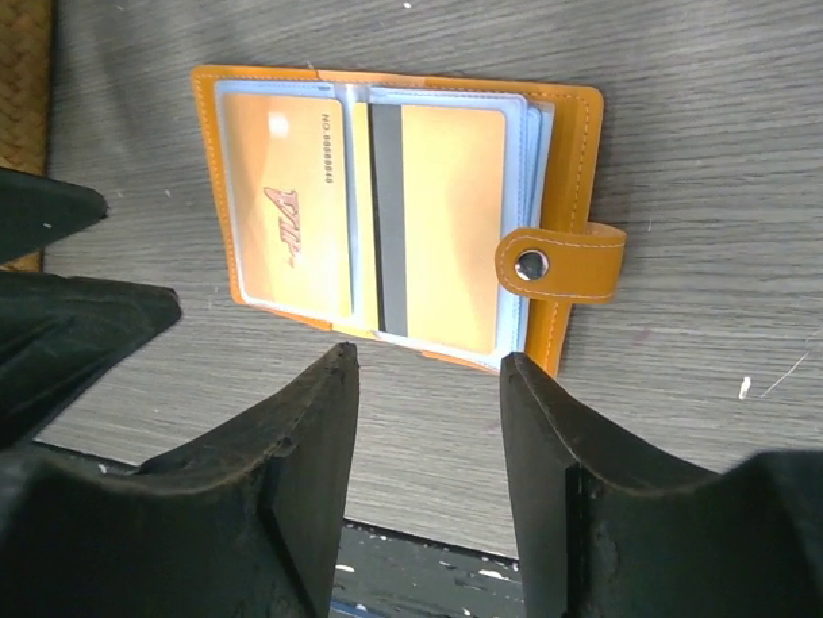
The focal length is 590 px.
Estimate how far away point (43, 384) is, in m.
0.181
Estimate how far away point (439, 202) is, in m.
0.196
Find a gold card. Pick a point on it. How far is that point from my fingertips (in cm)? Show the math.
Where the fingertips would meet: at (427, 361), depth ≈ 14.9 cm
Gold card: at (283, 127), depth ≈ 21.6 cm
Ahead = object depth - fingertip depth = 21.6 - 14.9 = 6.7 cm
Right of the fingertips ≈ -5.5 cm
Down from the fingertips ≈ -7.9 cm
Total distance = √(ahead² + right² + down²) = √(6.7² + (-5.5)² + (-7.9)²) = 11.7 cm
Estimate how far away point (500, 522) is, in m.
0.254
